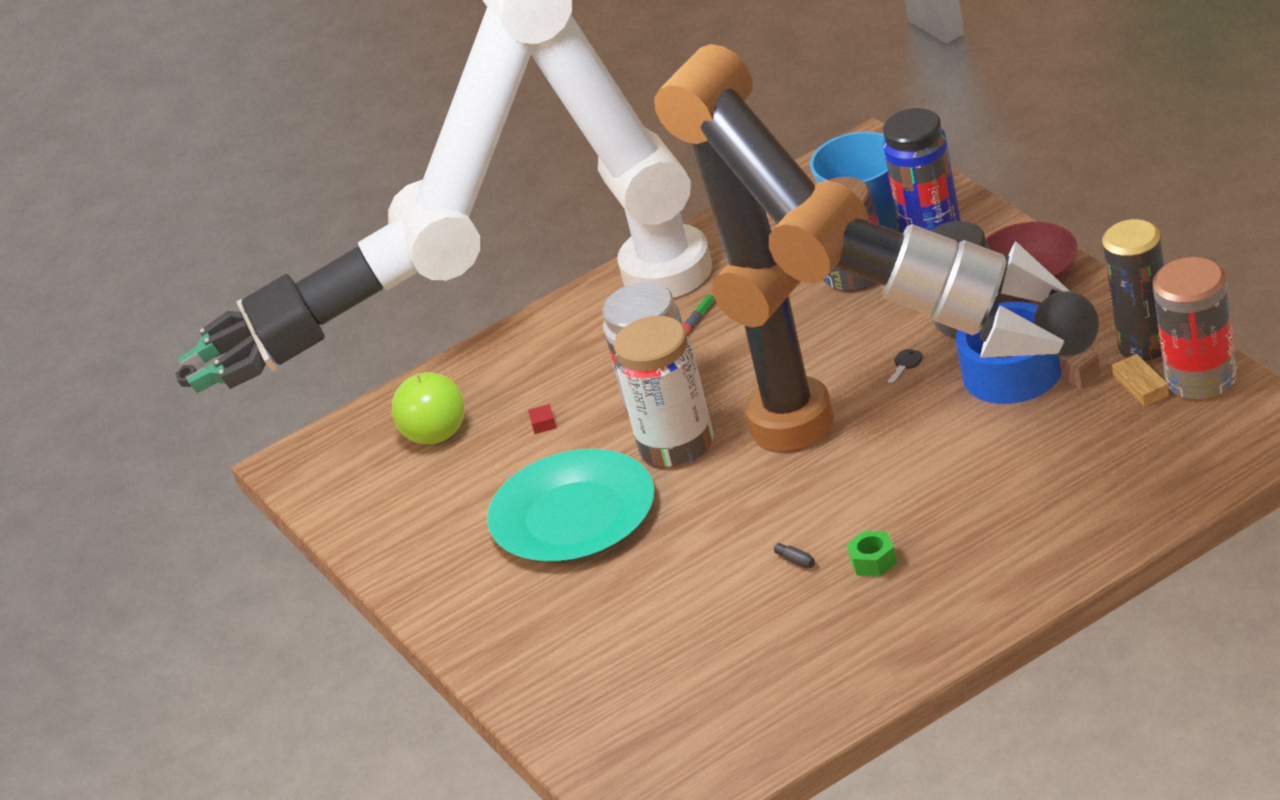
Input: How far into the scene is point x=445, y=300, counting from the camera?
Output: 5.06 m
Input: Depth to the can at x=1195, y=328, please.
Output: 3.03 m
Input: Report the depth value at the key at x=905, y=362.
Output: 3.22 m
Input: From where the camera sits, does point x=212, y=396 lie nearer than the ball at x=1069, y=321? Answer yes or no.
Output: No
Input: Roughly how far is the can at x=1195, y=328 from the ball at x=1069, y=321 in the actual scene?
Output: 0.22 m
